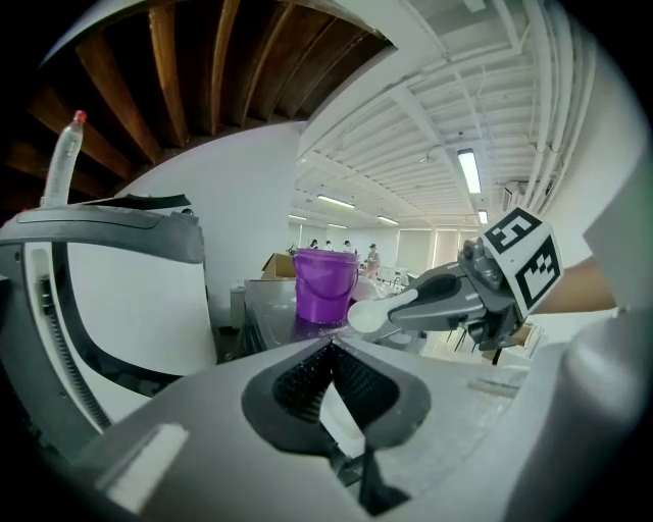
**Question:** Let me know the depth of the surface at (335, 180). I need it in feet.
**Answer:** Estimated at 10 ft.

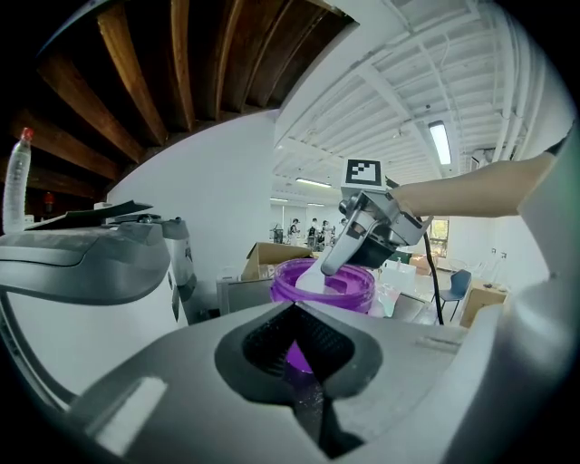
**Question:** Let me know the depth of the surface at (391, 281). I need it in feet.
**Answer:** Estimated at 7 ft.

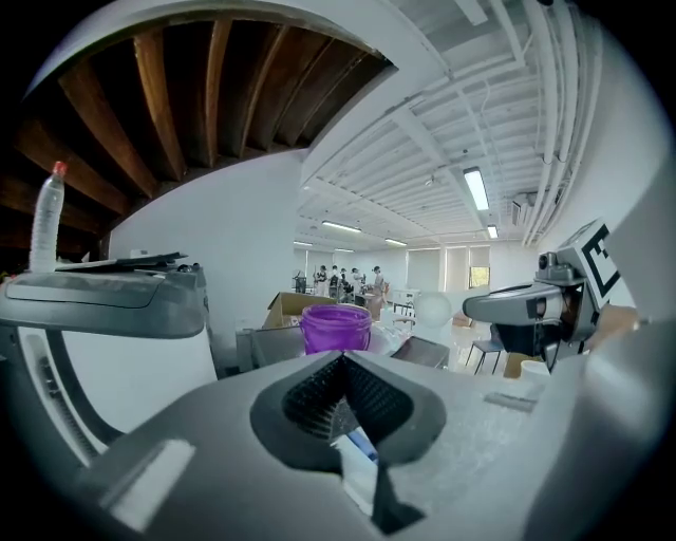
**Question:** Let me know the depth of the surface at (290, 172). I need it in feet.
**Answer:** Estimated at 5 ft.

